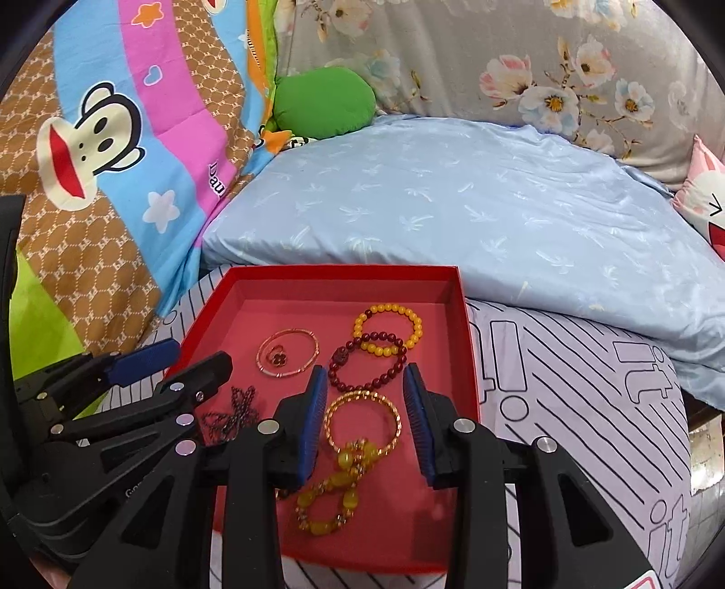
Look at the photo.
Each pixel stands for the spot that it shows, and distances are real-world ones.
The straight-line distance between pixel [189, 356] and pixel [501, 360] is 283 mm.
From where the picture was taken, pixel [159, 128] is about 297 mm away.
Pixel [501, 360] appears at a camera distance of 226 mm.
